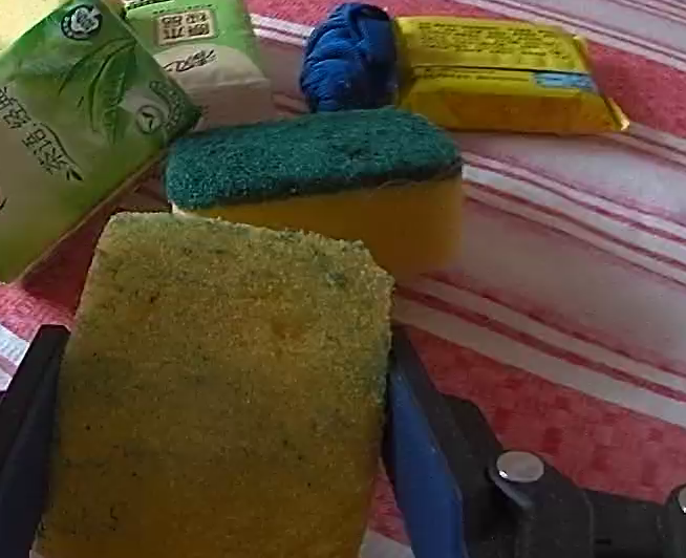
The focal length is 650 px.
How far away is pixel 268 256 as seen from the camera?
0.112m

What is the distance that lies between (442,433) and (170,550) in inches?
1.77

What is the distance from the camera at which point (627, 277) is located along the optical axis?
0.587 ft

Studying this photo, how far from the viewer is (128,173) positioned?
0.523 feet

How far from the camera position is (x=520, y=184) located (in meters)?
0.200

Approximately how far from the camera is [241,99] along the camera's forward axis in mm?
191

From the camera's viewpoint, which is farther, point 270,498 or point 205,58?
point 205,58

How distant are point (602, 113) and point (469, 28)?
60 mm

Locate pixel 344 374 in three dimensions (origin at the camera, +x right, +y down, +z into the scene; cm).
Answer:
(0.1, 1.6, 10.5)

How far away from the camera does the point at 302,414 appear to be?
10.1 cm

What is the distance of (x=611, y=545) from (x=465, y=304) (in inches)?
3.95

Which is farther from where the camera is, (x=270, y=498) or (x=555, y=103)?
(x=555, y=103)

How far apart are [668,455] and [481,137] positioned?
120 mm

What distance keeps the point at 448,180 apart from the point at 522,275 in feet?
0.150

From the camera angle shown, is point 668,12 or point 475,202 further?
point 668,12

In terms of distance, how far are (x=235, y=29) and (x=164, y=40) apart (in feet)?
0.081

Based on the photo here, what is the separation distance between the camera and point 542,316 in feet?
0.560

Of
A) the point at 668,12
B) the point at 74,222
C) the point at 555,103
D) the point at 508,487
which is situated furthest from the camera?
the point at 668,12

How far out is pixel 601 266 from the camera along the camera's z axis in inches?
7.14

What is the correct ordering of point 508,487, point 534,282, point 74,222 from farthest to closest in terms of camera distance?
1. point 534,282
2. point 74,222
3. point 508,487

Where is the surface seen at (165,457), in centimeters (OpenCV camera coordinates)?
(-2.7, 2.9, 9.6)

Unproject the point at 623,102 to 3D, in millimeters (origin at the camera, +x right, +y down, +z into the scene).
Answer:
(113, -63, 230)

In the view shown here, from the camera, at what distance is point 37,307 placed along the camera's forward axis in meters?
0.165
